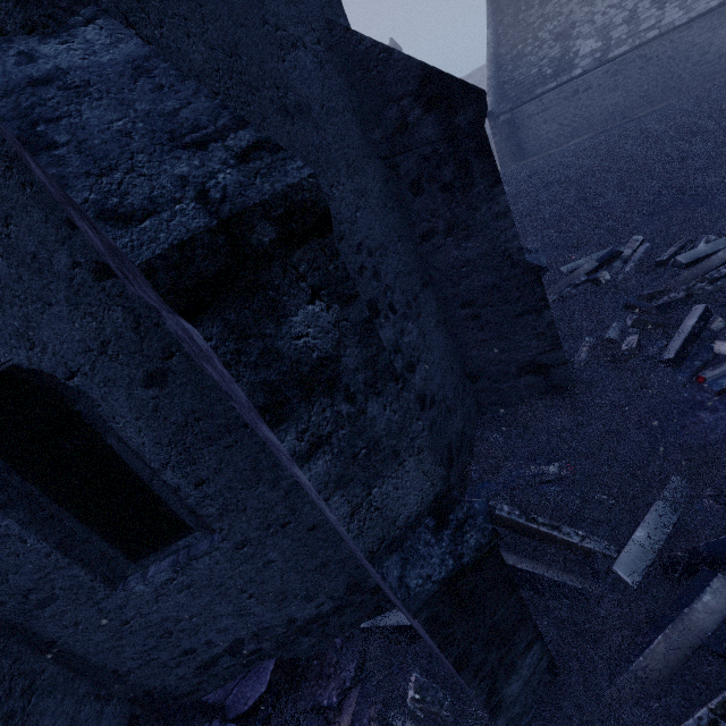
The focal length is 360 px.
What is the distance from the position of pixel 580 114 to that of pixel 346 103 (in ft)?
74.8

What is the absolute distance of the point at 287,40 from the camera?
2.79m

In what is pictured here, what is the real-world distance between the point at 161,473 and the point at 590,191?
44.0 ft

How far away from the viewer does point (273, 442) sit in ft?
5.49

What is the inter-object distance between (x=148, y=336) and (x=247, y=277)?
122 centimetres

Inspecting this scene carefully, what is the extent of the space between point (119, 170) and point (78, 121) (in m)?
0.33

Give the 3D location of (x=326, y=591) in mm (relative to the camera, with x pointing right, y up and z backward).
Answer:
(-340, -2109, -3350)

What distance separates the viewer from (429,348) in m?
4.18

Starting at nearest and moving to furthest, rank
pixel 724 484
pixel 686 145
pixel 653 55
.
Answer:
pixel 724 484
pixel 686 145
pixel 653 55

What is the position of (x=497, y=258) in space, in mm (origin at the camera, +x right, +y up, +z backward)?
(1523, 1189, -4113)

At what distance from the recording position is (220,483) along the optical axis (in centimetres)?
267

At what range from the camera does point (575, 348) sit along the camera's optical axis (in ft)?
18.5

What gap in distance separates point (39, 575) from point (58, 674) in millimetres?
987

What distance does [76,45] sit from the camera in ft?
5.09

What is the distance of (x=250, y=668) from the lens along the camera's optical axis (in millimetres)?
3611

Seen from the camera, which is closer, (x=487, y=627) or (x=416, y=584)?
(x=416, y=584)

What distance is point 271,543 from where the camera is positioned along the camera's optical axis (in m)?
2.99

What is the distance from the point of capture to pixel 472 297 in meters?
4.43

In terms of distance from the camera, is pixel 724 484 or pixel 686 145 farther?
pixel 686 145

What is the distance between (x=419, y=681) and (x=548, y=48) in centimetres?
2748

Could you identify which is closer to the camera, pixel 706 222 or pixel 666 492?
pixel 666 492

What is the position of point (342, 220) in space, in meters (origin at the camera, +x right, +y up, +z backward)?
(-0.18, 1.22, -3.10)

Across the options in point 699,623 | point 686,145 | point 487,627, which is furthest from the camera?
point 686,145
